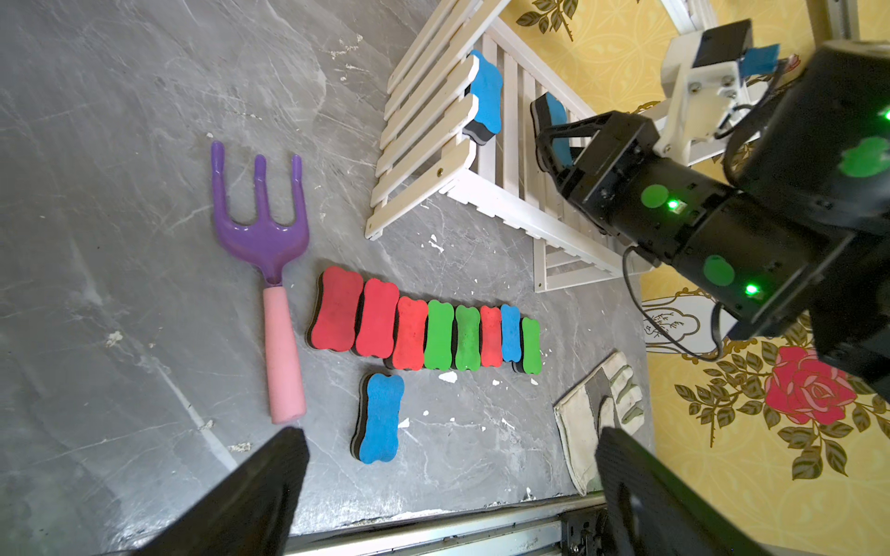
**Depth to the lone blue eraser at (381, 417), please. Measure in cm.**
Around 29.0 cm

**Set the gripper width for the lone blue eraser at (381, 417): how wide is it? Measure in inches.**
Around 1.6 in

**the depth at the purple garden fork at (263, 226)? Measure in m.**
Around 0.273 m

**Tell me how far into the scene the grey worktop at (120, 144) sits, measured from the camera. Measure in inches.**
Around 9.1 in

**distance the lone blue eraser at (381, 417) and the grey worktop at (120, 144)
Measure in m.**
Around 0.290 m

